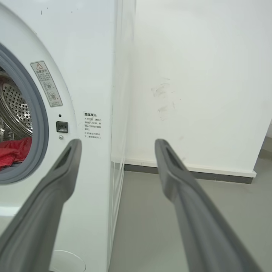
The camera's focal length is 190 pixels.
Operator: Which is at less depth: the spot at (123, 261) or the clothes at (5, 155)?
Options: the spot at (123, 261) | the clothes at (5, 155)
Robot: the clothes at (5, 155)
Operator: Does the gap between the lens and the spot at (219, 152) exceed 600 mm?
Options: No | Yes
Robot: Yes
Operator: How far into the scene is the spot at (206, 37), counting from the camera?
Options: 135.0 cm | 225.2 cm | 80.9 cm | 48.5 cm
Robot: 80.9 cm
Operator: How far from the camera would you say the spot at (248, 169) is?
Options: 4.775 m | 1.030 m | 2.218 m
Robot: 1.030 m
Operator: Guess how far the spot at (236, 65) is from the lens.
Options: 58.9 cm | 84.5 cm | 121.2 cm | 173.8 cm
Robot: 84.5 cm
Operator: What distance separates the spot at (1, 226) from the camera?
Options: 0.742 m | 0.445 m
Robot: 0.445 m
